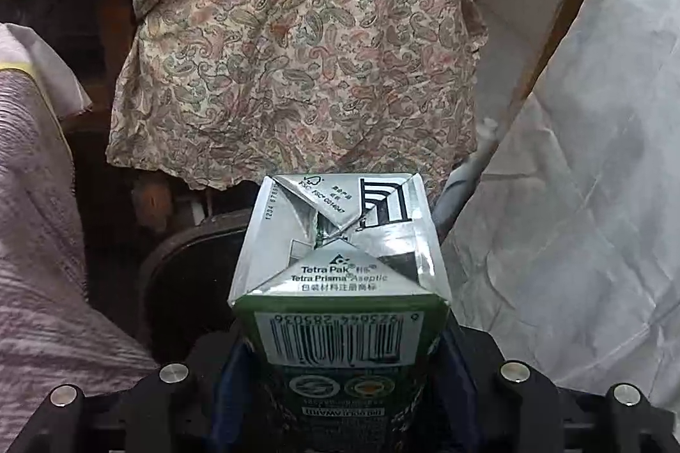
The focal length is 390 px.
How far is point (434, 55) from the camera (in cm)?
56.7
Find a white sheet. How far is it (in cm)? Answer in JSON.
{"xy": [658, 226], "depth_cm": 28.1}
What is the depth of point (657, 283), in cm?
28.4
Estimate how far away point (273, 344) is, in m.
0.083
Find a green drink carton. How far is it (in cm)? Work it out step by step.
Position in the image: (339, 298)
Edges: (236, 317), (447, 317)
Span in pixels = 447 - 236 = 211 px
True span ≈ 4.4 cm
Depth = focal length * true span / span in pixels = 390 * 4.4 / 211 = 8.1 cm
